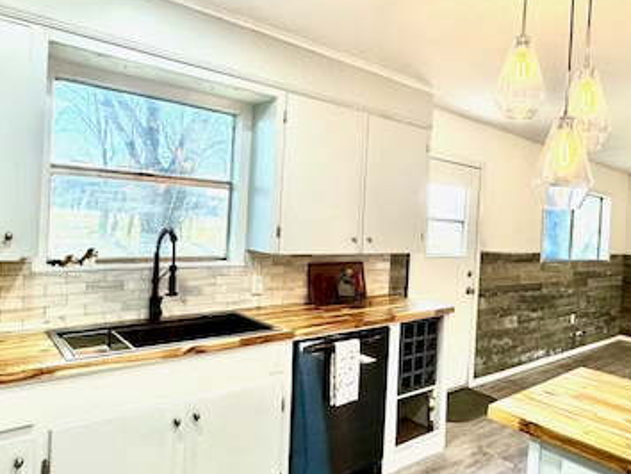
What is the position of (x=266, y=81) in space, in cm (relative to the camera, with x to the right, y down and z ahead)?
(-22, -80, 245)

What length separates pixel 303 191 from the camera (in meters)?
2.59

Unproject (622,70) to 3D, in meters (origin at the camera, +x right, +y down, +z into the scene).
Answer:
(1.74, -0.95, 2.33)

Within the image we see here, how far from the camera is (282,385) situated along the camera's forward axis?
224 cm

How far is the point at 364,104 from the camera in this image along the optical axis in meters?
2.75

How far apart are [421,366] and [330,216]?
1.10 meters

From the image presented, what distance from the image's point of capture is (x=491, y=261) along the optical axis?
406cm

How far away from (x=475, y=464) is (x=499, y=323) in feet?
5.74

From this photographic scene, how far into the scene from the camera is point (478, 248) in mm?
3920

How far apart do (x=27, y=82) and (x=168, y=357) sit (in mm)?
1149

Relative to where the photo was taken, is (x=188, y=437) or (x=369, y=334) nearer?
(x=188, y=437)

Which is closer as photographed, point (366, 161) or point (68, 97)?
point (68, 97)

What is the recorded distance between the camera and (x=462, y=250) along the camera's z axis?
3.88 metres

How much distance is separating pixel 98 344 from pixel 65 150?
887 mm

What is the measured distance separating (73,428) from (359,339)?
1.26m

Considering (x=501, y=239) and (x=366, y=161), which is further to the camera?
(x=501, y=239)

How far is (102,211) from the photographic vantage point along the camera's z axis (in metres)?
2.41

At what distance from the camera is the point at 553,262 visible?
469 cm

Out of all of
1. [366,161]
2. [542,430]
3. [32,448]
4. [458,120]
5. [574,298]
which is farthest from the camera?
[574,298]

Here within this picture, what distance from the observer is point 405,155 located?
2942 millimetres

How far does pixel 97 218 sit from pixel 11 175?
503 millimetres

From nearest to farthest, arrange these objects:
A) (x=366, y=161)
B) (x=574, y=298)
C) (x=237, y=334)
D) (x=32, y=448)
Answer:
(x=32, y=448), (x=237, y=334), (x=366, y=161), (x=574, y=298)

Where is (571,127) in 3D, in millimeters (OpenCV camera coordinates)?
(837, -359, 1373)
